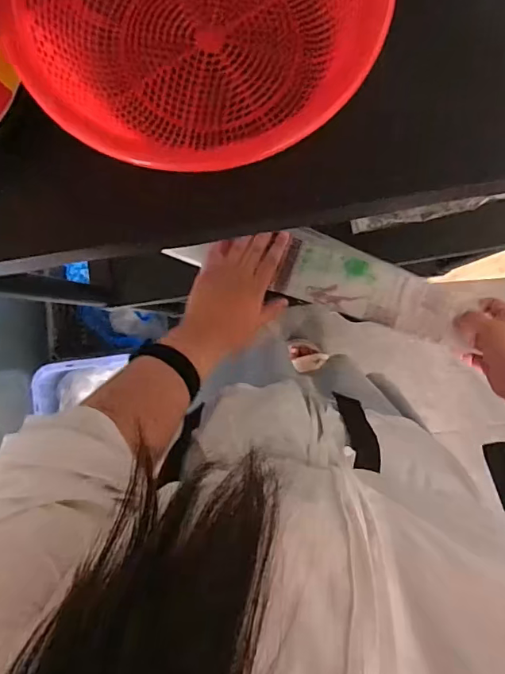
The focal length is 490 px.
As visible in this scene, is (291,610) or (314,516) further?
(314,516)

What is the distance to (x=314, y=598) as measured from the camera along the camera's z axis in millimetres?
218

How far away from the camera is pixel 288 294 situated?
0.615 meters

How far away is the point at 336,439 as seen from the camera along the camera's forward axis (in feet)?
1.463

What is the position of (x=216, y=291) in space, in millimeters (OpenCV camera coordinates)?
(-42, -57, 586)

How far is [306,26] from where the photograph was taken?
0.819 feet

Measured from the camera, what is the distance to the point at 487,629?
0.721 ft

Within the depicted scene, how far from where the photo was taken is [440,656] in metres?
0.216

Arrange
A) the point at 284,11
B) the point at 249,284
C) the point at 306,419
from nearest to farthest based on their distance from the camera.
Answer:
the point at 284,11 < the point at 306,419 < the point at 249,284

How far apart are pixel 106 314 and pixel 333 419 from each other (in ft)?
3.438

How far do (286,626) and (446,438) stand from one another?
53.64 inches

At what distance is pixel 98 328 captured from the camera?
1393mm

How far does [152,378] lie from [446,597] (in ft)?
1.043

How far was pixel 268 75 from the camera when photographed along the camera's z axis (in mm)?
253

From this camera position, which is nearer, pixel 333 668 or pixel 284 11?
pixel 333 668

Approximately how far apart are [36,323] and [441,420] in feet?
3.812

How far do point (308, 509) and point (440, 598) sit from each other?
2.70 inches

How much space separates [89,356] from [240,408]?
962mm

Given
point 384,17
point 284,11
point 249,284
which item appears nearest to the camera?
point 384,17

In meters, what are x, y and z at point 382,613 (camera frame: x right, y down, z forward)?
(0.054, 0.113, 0.216)

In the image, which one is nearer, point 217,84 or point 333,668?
point 333,668

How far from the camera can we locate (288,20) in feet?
0.824

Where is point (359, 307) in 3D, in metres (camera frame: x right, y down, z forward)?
(0.132, -0.038, 0.598)
